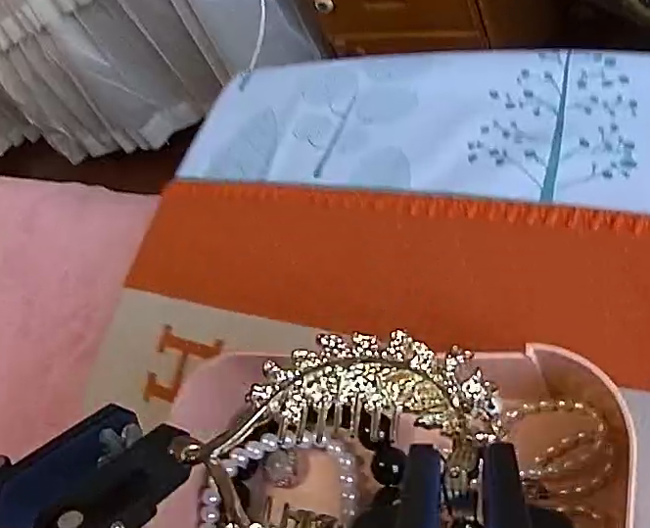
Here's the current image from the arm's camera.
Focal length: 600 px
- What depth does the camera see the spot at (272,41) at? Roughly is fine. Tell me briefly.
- It's about 1143mm away.
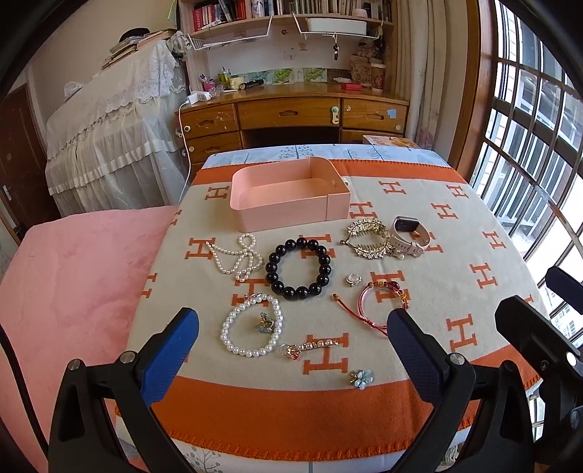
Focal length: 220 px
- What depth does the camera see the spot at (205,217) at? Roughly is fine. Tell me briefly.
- It's about 372mm away.
